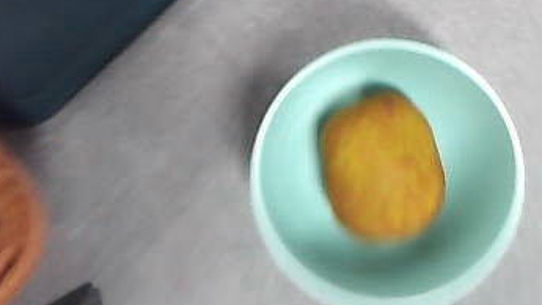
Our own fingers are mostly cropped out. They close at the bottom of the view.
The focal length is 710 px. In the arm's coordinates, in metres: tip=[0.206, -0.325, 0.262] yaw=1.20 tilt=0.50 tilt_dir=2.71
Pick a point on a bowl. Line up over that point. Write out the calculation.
Bowl: at (286, 224)
Spot straight below the gripper: (341, 255)
Offset right in the picture ≈ -0.025 m
Offset up in the picture ≈ 0.014 m
Picture right, in the arm's axes = (cos(yaw), sin(yaw)) = (cos(1.20), sin(1.20)) = (0.362, 0.932)
Picture up, in the arm's axes = (-sin(yaw), cos(yaw)) = (-0.932, 0.362)
Move = offset right × picture right + offset up × picture up = -0.025 × (0.362, 0.932) + 0.014 × (-0.932, 0.362) = (-0.022, -0.018) m
Goal = tip + move = (0.206, -0.325) + (-0.022, -0.018) = (0.184, -0.343) m
Distance to move = √((-0.022)² + (-0.018)²) = 0.028 m
Lined up to begin with (within 0.02 m)? 0.028 ≥ 0.02, so no
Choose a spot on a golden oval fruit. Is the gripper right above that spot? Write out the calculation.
Golden oval fruit: at (384, 165)
Spot straight below the gripper: (341, 255)
Offset right in the picture ≈ 0.020 m
Offset up in the picture ≈ 0.041 m
Picture right, in the arm's axes = (cos(yaw), sin(yaw)) = (cos(1.20), sin(1.20)) = (0.362, 0.932)
Picture up, in the arm's axes = (-sin(yaw), cos(yaw)) = (-0.932, 0.362)
Move = offset right × picture right + offset up × picture up = 0.020 × (0.362, 0.932) + 0.041 × (-0.932, 0.362) = (-0.031, 0.033) m
Goal = tip + move = (0.206, -0.325) + (-0.031, 0.033) = (0.175, -0.292) m
Distance to move = √((-0.031)² + 0.033²) = 0.045 m
Lined up (within 0.02 m)? 0.045 ≥ 0.02, so no
